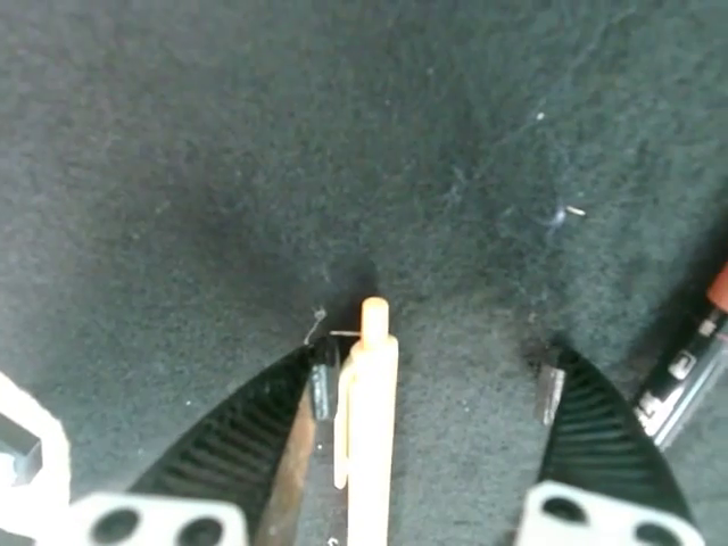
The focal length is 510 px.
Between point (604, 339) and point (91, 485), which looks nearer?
point (604, 339)

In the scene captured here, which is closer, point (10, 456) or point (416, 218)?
point (416, 218)

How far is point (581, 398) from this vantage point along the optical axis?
10.3cm

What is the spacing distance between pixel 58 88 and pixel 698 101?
123 millimetres

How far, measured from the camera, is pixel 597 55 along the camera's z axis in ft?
0.308

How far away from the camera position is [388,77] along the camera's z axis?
0.097m

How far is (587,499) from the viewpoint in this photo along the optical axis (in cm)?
7.7

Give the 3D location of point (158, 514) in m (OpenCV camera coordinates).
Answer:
(-0.032, 0.036, 0.076)

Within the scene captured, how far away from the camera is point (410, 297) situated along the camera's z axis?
119 millimetres

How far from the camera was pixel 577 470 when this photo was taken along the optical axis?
3.37 inches

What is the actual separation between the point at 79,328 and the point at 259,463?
0.219ft

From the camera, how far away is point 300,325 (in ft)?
0.405

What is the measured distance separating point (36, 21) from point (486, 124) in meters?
0.086

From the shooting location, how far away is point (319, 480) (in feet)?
0.502

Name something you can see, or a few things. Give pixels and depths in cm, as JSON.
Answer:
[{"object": "red pen", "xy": [683, 363], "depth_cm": 12.0}, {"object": "yellow pen", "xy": [371, 421], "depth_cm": 13.3}]

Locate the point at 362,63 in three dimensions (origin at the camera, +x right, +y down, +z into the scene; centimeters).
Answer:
(-0.3, -3.9, 9.5)

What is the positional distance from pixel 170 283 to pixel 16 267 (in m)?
0.036
